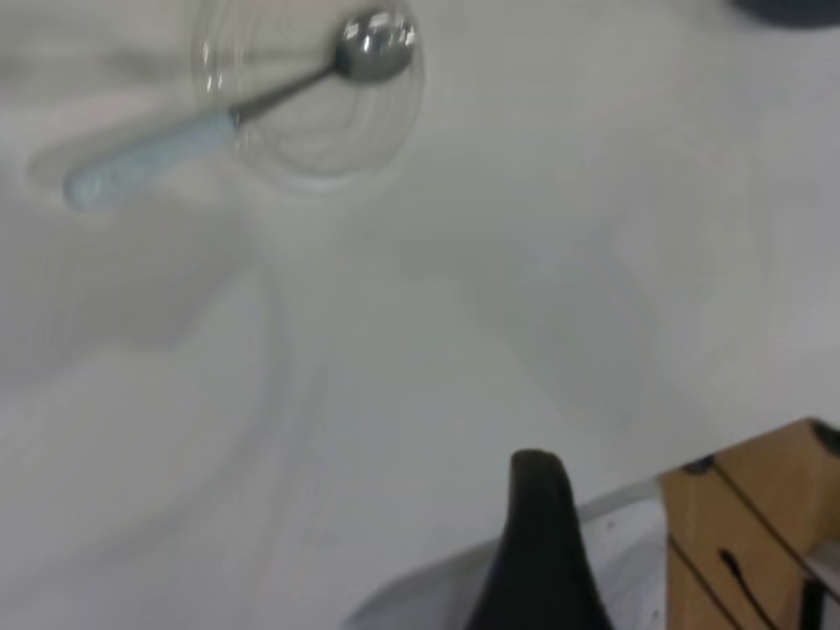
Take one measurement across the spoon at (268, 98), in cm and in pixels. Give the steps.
True size ≈ 15.0 cm
Opposite edges: (67, 200), (414, 26)
Size in pixels = sqrt((414 - 67)^2 + (200 - 26)^2) = 388 px
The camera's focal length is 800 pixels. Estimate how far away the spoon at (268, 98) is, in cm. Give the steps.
Depth = focal length * true size / size in pixels = 800 * 15.0 / 388 = 30.9 cm
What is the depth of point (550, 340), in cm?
40.6
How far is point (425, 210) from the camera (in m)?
0.354
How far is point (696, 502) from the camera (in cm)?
185.5
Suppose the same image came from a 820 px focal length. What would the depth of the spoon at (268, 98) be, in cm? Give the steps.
Depth = focal length * true size / size in pixels = 820 * 15.0 / 388 = 31.7 cm
